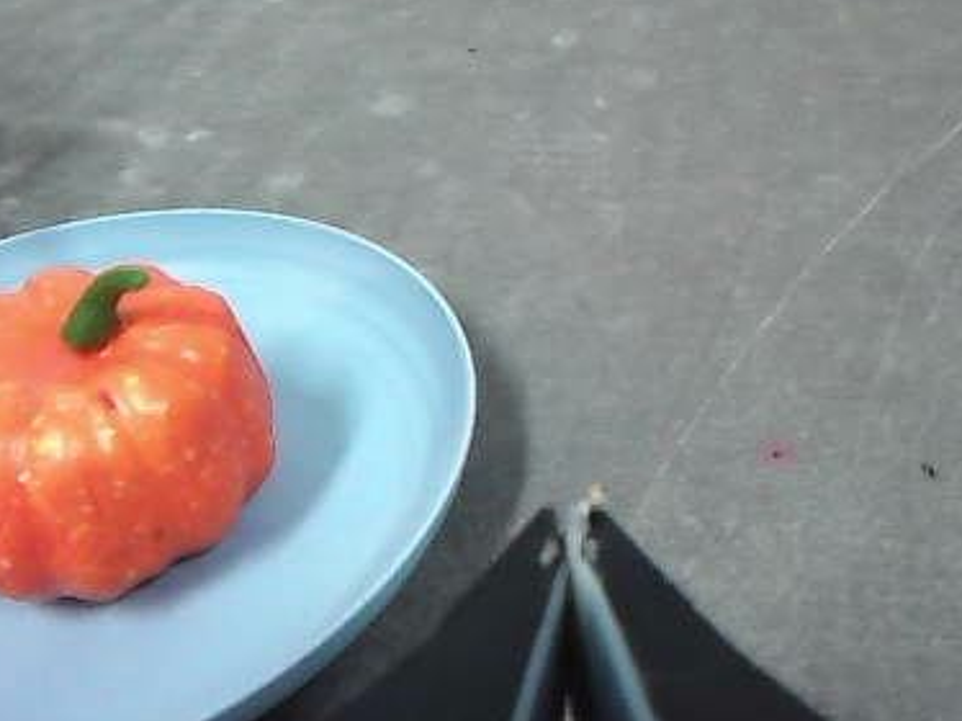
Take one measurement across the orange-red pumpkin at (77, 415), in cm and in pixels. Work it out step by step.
True size ≈ 7.5 cm
Opposite edges: (26, 282), (141, 580)
Size in the image = sqrt((141 - 26)^2 + (580 - 282)^2) = 319 px
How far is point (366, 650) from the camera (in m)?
0.255
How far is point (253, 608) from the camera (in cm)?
26.4
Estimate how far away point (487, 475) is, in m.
0.297
